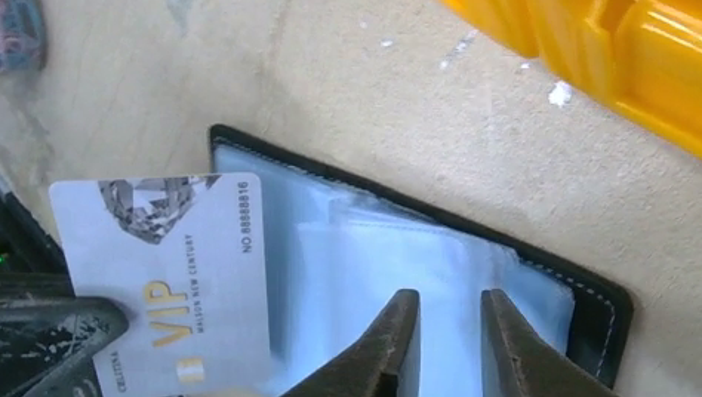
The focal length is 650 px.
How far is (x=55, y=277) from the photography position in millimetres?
206

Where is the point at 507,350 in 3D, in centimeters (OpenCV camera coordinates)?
(2.5, 2.4, 9.9)

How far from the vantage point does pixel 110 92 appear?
0.292 m

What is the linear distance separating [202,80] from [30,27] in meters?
0.121

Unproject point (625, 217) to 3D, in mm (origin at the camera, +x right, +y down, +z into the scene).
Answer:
(62, 4, 137)

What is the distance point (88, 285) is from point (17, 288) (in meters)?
0.019

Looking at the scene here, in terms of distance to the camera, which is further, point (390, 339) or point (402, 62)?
point (402, 62)

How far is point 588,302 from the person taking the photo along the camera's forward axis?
0.142m

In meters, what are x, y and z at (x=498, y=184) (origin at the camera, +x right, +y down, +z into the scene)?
(0.038, -0.004, 0.161)

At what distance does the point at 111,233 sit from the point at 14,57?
0.549 ft

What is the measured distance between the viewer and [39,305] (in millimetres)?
195

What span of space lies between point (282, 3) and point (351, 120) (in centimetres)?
4.2

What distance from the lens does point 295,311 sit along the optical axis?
219 mm

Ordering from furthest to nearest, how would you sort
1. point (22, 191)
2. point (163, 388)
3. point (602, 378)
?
point (22, 191)
point (163, 388)
point (602, 378)

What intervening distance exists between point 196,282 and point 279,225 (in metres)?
0.031

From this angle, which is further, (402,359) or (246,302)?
(246,302)

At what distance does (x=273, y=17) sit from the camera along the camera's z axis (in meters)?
0.207

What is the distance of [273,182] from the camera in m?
0.212

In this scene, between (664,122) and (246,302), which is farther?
(246,302)

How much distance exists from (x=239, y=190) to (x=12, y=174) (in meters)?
0.260

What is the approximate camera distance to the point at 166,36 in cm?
25.1

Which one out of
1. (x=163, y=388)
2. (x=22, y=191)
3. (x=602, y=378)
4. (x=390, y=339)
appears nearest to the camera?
(x=390, y=339)

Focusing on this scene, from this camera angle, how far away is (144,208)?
0.190 metres
